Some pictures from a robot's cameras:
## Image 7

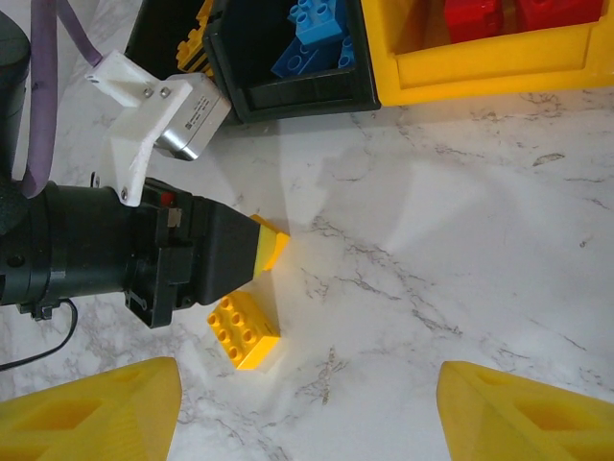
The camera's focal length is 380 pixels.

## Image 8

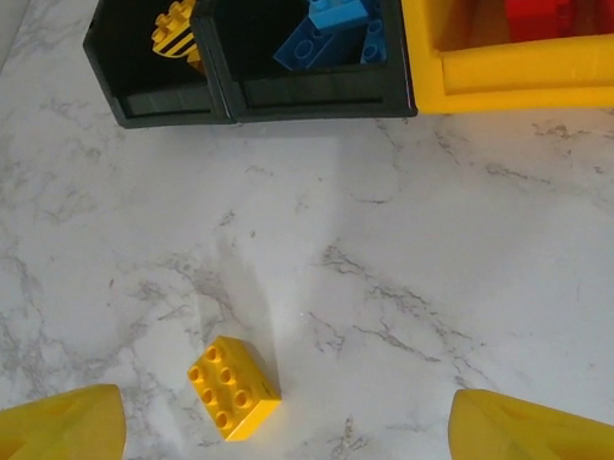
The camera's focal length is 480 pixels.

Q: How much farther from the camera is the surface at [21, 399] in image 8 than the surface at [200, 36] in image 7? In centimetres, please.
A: 5.0cm
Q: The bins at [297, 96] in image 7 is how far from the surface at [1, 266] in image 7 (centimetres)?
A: 20.2cm
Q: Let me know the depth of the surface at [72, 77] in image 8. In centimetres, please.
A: 49.8cm
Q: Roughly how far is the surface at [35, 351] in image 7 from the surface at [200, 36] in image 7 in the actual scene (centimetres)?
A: 39.8cm
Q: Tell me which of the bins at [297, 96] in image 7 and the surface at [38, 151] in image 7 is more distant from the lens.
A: the bins at [297, 96] in image 7
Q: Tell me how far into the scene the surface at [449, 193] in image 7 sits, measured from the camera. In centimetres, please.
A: 22.8cm
